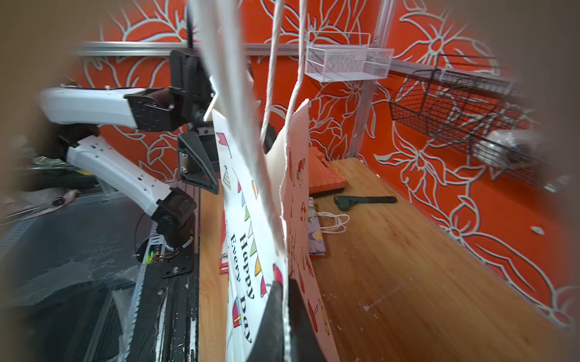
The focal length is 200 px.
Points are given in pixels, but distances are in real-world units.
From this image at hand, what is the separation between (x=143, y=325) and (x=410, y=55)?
1.009 m

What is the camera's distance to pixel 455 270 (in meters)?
0.522

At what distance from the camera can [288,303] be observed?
0.256 ft

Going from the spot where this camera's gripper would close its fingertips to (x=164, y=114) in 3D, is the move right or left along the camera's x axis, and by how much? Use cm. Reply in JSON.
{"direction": "left", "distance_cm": 20.7}

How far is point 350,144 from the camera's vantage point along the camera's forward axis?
1.009 m

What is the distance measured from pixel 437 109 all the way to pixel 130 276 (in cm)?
94.2

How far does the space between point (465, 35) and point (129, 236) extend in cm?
105.2

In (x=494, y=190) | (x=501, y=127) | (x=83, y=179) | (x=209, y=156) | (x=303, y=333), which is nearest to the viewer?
(x=303, y=333)

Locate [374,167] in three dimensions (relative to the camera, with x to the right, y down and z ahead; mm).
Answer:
(410, -39, 921)

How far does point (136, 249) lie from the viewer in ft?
1.779

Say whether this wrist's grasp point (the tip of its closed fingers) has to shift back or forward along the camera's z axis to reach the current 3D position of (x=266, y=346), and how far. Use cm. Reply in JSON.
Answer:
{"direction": "back", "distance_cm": 3.5}

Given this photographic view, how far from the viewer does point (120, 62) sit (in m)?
0.570

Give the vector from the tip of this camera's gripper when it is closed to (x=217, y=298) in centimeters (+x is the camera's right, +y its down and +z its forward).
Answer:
(-14.8, 20.2, 35.5)

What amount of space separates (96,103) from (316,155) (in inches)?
27.40

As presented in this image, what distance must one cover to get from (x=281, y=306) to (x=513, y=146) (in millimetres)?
531

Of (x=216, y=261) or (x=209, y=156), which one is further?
(x=216, y=261)

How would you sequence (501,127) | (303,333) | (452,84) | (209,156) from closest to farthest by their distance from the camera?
1. (303,333)
2. (209,156)
3. (501,127)
4. (452,84)

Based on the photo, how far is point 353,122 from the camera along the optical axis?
0.946 m

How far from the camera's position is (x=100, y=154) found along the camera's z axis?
0.415 meters

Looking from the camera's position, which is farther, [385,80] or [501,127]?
[385,80]

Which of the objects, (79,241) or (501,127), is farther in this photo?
(79,241)

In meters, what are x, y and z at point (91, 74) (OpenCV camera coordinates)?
(-0.535, -0.266, 0.562)

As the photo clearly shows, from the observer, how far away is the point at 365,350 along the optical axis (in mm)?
382

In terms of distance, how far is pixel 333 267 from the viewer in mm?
516

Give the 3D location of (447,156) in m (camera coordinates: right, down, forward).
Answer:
(0.503, -0.059, 0.622)

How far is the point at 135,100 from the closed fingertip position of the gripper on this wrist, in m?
0.407

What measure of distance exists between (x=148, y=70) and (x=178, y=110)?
14.59 inches
